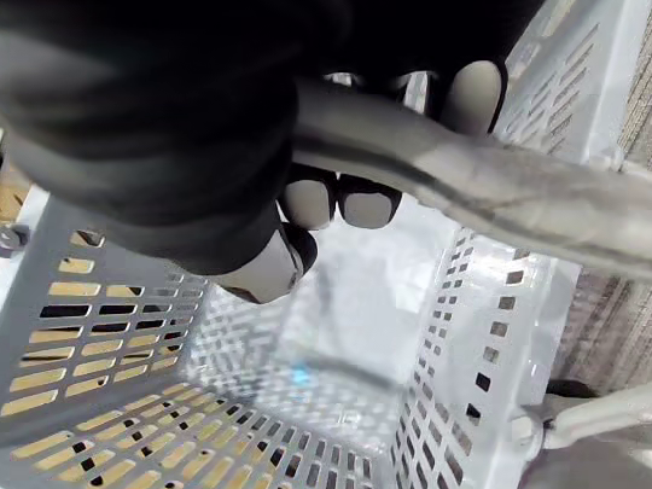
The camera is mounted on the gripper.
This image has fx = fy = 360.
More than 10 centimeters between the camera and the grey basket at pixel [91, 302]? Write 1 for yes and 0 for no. 1
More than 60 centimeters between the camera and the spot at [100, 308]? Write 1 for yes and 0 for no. 0
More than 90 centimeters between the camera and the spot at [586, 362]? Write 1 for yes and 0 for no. 0
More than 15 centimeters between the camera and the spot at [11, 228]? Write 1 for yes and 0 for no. 1
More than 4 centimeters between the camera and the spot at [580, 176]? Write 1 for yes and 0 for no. 1
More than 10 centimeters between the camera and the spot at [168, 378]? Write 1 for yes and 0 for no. 1
